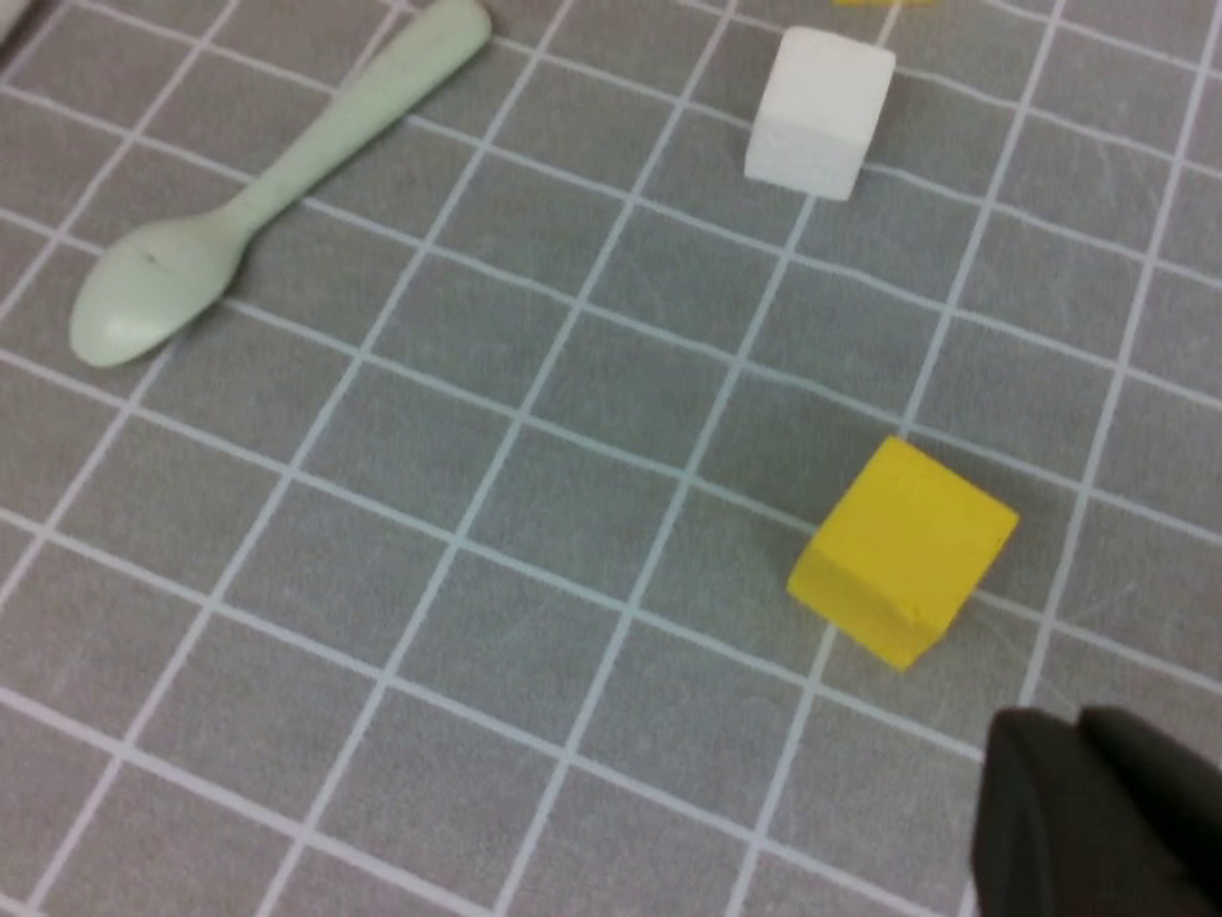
Work out how far the spoon at [167, 268] is from the camera's viewpoint.
306 mm
Give your best guess for how wide the yellow cube is.
34 mm
Need depth of the yellow cube from the camera.
259 mm
